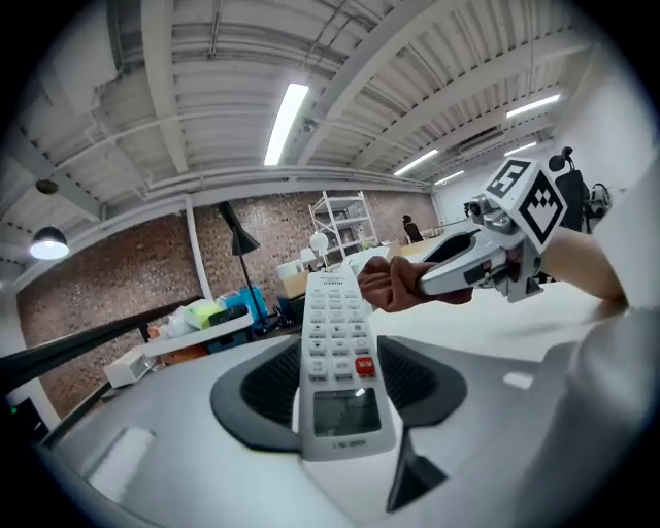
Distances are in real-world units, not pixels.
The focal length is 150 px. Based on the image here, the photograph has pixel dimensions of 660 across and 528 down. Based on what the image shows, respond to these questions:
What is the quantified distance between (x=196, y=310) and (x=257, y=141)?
2.597 metres

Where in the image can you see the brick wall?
(114, 290)

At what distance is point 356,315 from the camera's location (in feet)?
0.392

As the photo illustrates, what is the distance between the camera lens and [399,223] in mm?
4744

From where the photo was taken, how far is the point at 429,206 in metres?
6.017

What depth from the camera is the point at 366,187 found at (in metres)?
4.003

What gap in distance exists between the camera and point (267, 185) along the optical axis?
262.4 cm

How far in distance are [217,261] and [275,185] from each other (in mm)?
1723

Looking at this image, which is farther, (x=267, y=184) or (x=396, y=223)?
(x=396, y=223)

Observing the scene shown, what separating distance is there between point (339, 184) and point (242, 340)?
3743 mm

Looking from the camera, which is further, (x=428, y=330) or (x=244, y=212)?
(x=244, y=212)

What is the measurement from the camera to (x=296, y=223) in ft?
9.404

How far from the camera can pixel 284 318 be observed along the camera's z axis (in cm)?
56.5

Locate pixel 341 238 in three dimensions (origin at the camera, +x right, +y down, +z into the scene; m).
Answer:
(0.152, -0.444, 3.131)

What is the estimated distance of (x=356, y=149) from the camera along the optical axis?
9.651ft

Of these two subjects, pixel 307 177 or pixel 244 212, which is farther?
pixel 307 177

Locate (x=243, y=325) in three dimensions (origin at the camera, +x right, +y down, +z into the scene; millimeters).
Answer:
(-276, 198, 420)

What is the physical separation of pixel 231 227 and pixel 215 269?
2114mm
